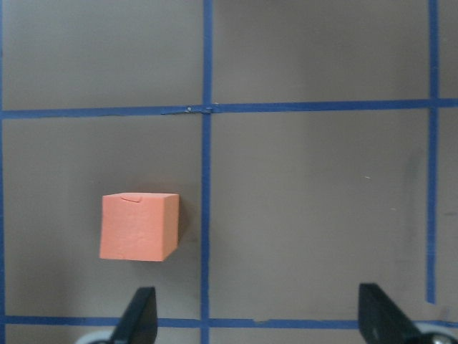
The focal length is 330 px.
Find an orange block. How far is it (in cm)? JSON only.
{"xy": [139, 220], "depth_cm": 31.2}
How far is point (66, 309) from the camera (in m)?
0.38
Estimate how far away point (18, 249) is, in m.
0.38
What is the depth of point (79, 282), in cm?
37.7
